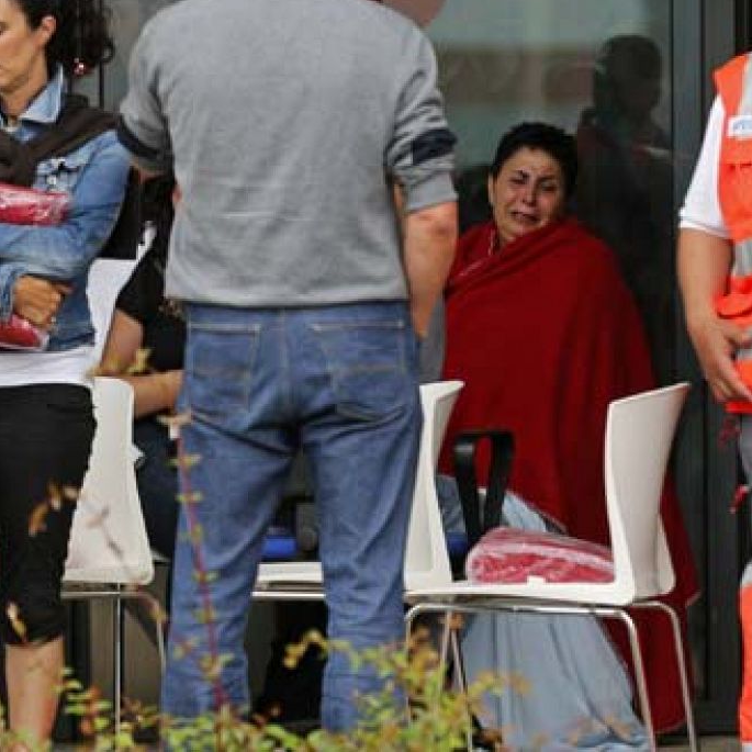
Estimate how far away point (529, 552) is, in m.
12.74
